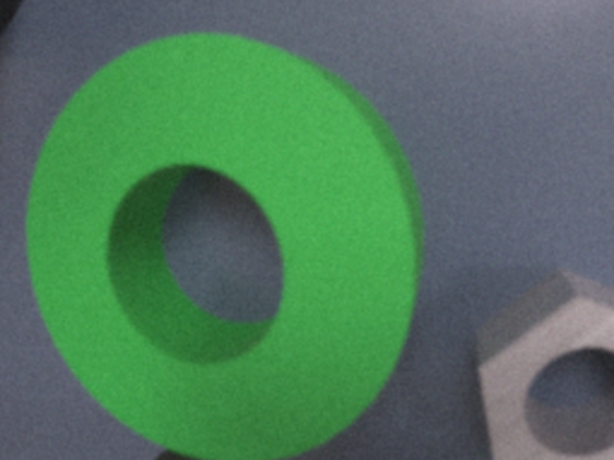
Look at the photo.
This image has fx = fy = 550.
the nut at x=598, y=422 camera depth	82 millimetres
pixel x=449, y=367 distance from viewpoint	96 millimetres
sensor-to-pixel x=335, y=20 distance	90 millimetres
distance from camera to pixel x=393, y=104	90 millimetres
pixel x=181, y=222 or pixel x=540, y=66 nearer camera	pixel x=540, y=66
range pixel x=393, y=104 to the nut at x=598, y=422	67 millimetres
sensor-to-pixel x=583, y=391 distance	89 millimetres
